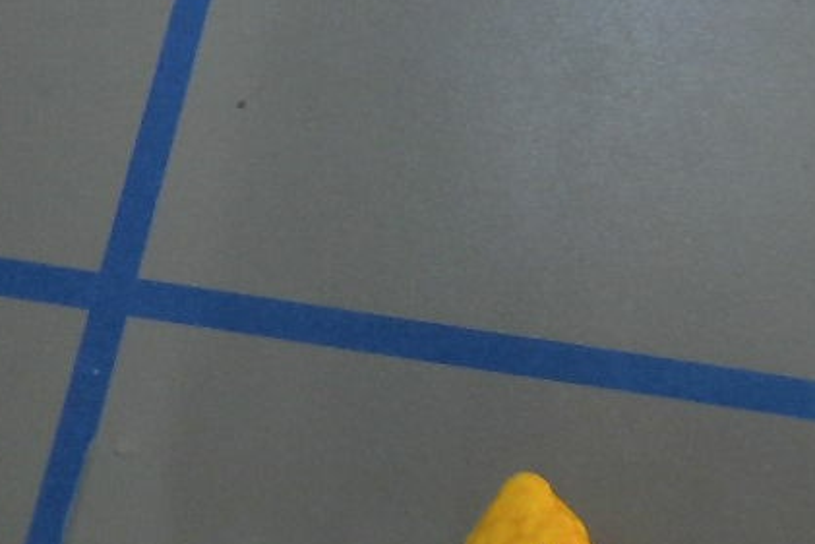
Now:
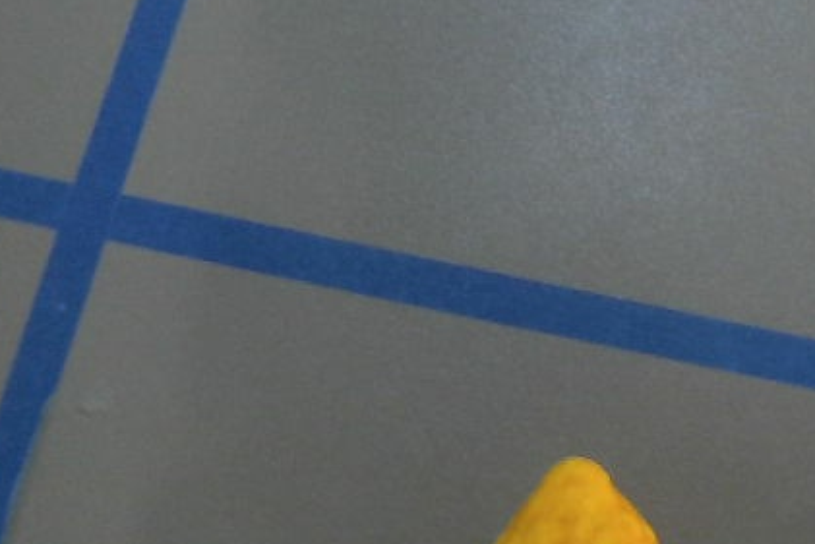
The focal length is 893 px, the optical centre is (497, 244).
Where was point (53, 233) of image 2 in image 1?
[84, 312]
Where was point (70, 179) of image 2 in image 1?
[96, 268]
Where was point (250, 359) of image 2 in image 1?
[246, 403]
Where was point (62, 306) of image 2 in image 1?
[96, 371]
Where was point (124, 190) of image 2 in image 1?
[140, 275]
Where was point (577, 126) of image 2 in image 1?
[496, 202]
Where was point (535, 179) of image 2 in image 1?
[464, 246]
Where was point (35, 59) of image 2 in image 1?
[61, 173]
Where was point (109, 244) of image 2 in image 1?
[130, 319]
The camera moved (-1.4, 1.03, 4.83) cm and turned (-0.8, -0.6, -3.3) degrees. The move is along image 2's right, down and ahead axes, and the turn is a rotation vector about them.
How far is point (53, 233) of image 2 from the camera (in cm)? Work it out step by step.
Same point in image 1: (84, 312)
Lens distortion: small
Corrected for the turn = (84, 312) rotated by (0.8, 0.6, 3.3) degrees = (93, 276)
Parallax in y = 276 − 233 = 43 px
Pixels from centre = 276 − 244 = 32 px
Depth = (focal length × move down − pixels from centre × move ahead) / parallax = (893 × 1.03 − 32 × 4.83) / 43 = (919.79 − 154.56) / 43 = 765.23 / 43 = 17.8 cm
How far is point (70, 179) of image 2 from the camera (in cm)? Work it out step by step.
Same point in image 1: (96, 268)
Lens distortion: small
Corrected for the turn = (96, 268) rotated by (0.8, 0.6, 3.3) degrees = (107, 233)
Parallax in y = 233 − 179 = 54 px
Pixels from centre = 233 − 244 = -11 px
Depth = (focal length × move down − pixels from centre × move ahead) / parallax = (893 × 1.03 − (-11) × 4.83) / 54 = (919.79 − (-53.13)) / 54 = 972.92 / 54 = 18.0 cm
